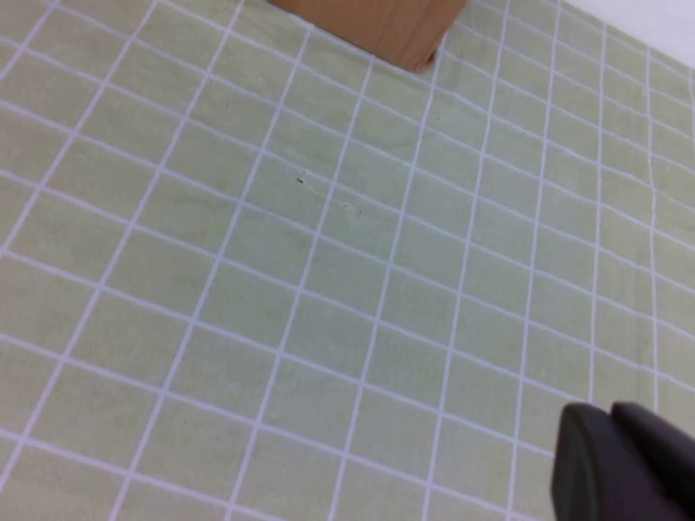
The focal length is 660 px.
which is nearer, point x=455, y=432 or point x=489, y=32
Reply in plain English. -> Comparing point x=455, y=432 with point x=489, y=32, the nearer to the camera is point x=455, y=432.
Camera-wise, point x=639, y=345 or point x=490, y=404, which is closer? Reply in plain English. -> Of point x=639, y=345 and point x=490, y=404, the one in front from the camera's view is point x=490, y=404.
ok so point x=116, y=250 and point x=167, y=17, which one is further away from the camera in this shot
Reply in plain English. -> From the camera's viewpoint, the farther of point x=116, y=250 and point x=167, y=17 is point x=167, y=17.
depth from camera for point x=115, y=345
Give it in inches. Round it. Reply in plain English. -> Point x=115, y=345 has a depth from the camera of 13 inches.
If you measured straight from point x=489, y=32 to point x=115, y=345 with a ruler, what would you get? Give it in inches. Round it. Reply in plain English. -> As the crow flies, point x=489, y=32 to point x=115, y=345 is 16 inches.
